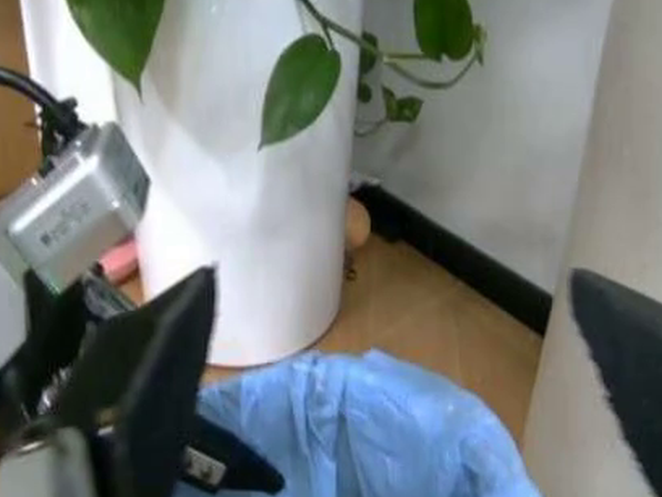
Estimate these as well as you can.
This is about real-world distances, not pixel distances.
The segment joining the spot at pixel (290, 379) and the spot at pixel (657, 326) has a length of eighteen centimetres.
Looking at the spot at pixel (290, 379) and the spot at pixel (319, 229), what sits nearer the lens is the spot at pixel (290, 379).
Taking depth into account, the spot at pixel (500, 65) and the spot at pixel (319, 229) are thirty-six centimetres apart.
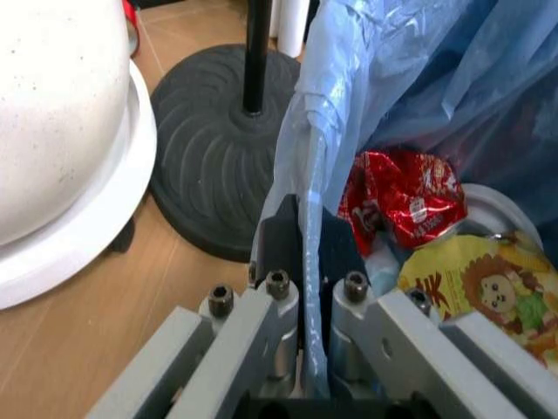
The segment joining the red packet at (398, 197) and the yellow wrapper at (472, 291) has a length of six centimetres.
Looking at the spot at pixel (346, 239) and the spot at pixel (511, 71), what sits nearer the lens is the spot at pixel (346, 239).
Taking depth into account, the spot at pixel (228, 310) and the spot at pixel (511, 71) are twenty centimetres apart.
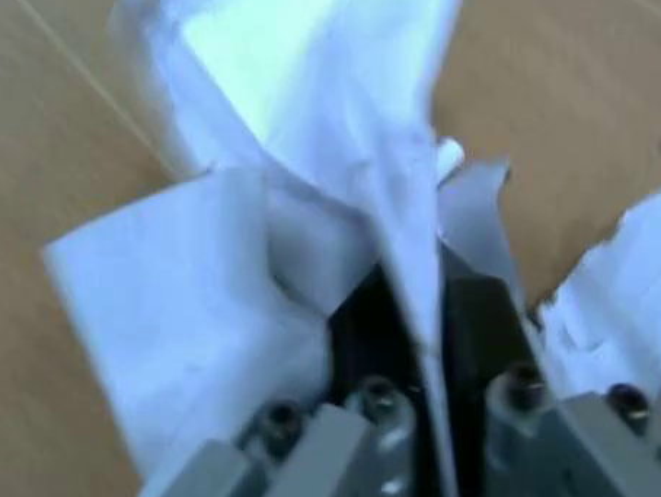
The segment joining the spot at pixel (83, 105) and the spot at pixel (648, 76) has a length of nineteen centimetres.
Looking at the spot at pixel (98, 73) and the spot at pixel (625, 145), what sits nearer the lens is the spot at pixel (625, 145).
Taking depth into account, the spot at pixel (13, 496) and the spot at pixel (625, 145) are nineteen centimetres apart.
